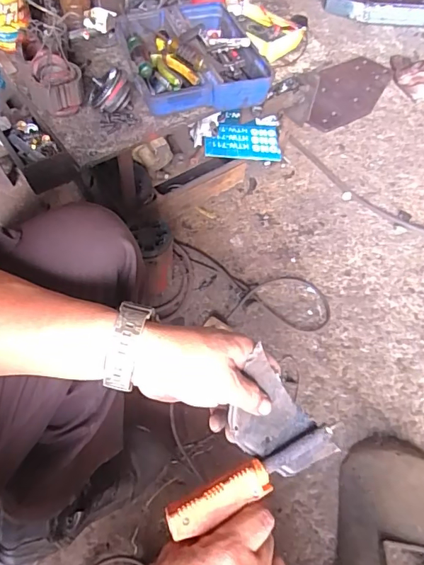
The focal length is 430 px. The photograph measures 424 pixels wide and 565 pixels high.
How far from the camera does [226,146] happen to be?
1.013 meters

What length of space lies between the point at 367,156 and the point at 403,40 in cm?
71.9

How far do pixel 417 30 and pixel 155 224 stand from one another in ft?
4.761

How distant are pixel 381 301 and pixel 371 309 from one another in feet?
0.107

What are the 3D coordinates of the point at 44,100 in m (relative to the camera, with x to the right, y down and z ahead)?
(-0.294, -0.322, 0.700)

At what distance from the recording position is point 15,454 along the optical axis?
44.5 centimetres

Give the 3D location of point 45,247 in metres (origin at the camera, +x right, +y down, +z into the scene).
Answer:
(-0.166, -0.038, 0.416)

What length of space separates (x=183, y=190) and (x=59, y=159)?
1.091ft

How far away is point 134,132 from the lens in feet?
2.388

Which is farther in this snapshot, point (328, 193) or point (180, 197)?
point (328, 193)

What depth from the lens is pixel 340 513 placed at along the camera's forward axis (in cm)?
74.8

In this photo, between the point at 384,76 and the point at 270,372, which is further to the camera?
the point at 384,76

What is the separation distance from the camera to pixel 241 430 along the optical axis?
1.324 ft

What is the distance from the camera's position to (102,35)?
86.5 cm

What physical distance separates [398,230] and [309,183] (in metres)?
0.237

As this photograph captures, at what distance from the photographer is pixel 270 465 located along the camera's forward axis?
1.321 ft

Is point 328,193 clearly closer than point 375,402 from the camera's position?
No

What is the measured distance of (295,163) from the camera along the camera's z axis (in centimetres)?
115.5

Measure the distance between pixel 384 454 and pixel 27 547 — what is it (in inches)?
21.42

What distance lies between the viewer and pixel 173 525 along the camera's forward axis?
0.373m

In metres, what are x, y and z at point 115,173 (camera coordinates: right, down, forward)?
(-0.218, -0.250, 0.926)

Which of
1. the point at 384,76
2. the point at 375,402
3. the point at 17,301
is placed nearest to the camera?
the point at 17,301

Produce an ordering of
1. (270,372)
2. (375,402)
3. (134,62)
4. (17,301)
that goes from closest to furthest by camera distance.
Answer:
(17,301)
(270,372)
(134,62)
(375,402)
